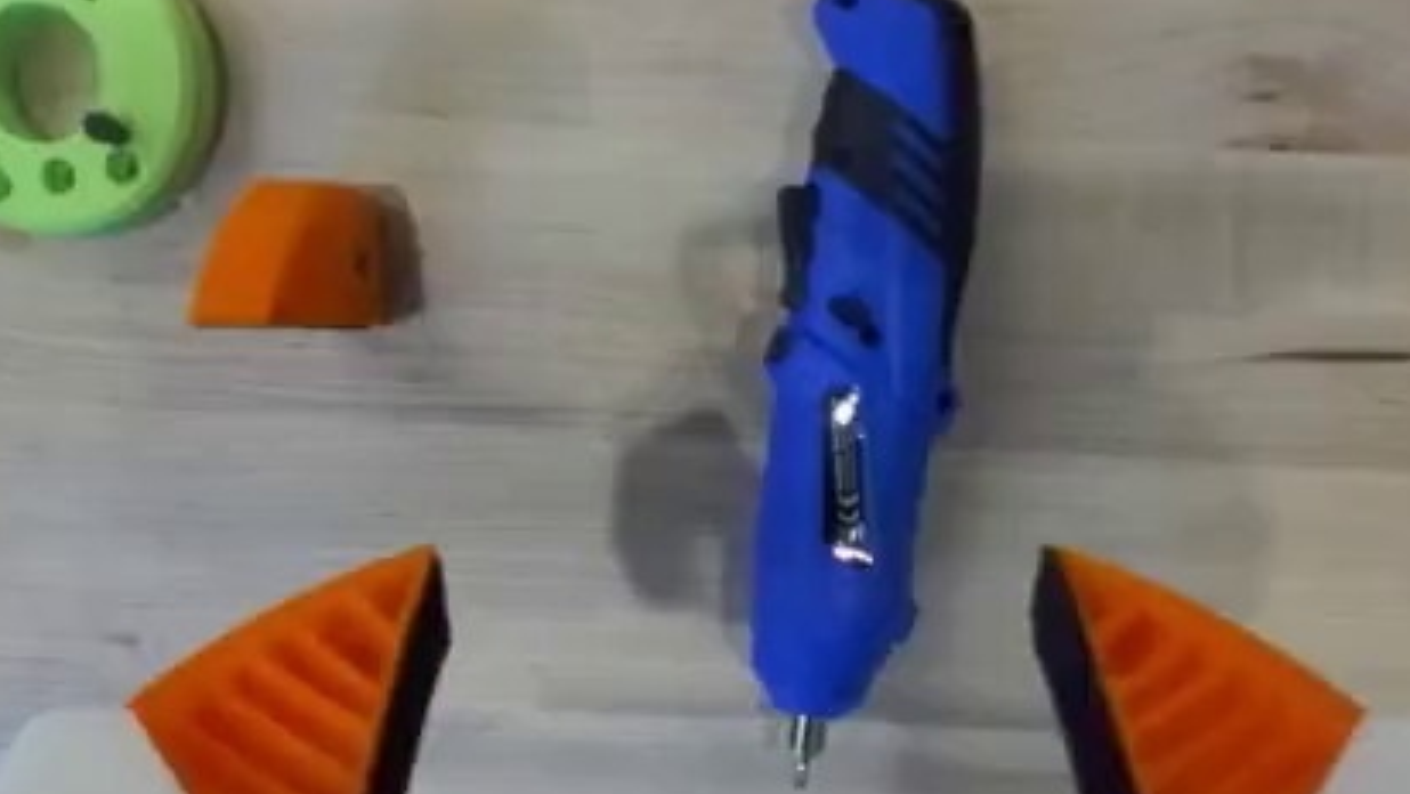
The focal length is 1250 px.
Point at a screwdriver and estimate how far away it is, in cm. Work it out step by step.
Location: (864, 350)
Edges: (768, 374), (952, 395)
Size in the image = √((952 - 768)² + (395 - 374)²) = 185 px
True size ≈ 5.2 cm
Distance = focal length · true size / size in the image = 1250 · 5.2 / 185 = 35.1 cm
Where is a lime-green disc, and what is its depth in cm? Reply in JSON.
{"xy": [59, 80], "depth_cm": 37.0}
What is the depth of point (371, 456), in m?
0.389
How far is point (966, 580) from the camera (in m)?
0.390
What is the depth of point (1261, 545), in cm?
38.5
